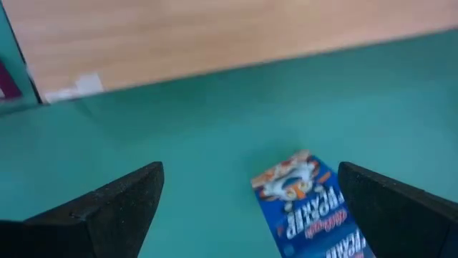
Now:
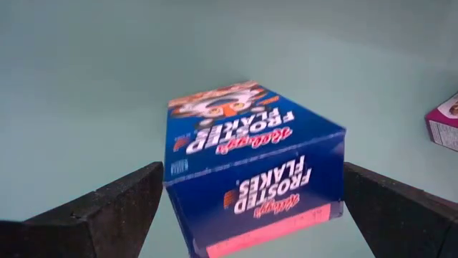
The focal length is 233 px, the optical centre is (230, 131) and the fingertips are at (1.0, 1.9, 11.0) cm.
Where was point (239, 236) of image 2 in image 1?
out of view
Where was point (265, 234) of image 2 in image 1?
out of view
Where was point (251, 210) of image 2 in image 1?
out of view
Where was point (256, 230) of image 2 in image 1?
out of view
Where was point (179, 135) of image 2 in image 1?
[276, 222]
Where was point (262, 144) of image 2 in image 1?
[331, 227]
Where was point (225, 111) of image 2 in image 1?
[297, 193]
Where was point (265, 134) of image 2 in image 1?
[330, 217]
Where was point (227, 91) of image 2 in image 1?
[290, 166]
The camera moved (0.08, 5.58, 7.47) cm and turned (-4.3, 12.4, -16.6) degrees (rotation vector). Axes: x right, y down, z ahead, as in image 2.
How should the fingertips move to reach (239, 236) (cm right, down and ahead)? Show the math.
Same point in image 1: out of view, so can't triangulate
Depth ~ 9.3 cm
Right of the camera = (x - centre x) * depth / focal length = (239 - 230) * 9.3 / 233 = 0.4 cm
Down from the camera = (y - centre y) * depth / focal length = (236 - 131) * 9.3 / 233 = 4.2 cm
Offset = (right, down, depth) - fingertips = (0.4, 4.2, 9.3) - (1.0, 1.9, 11.0) = (-0.6, 2.3, -1.7) cm
Between the fingers? maybe
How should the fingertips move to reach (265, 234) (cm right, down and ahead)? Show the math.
Same point in image 1: out of view, so can't triangulate
Depth ~ 9.6 cm
Right of the camera = (x - centre x) * depth / focal length = (265 - 230) * 9.6 / 233 = 1.4 cm
Down from the camera = (y - centre y) * depth / focal length = (234 - 131) * 9.6 / 233 = 4.2 cm
Offset = (right, down, depth) - fingertips = (1.4, 4.2, 9.6) - (1.0, 1.9, 11.0) = (0.4, 2.3, -1.4) cm
Between the fingers? maybe
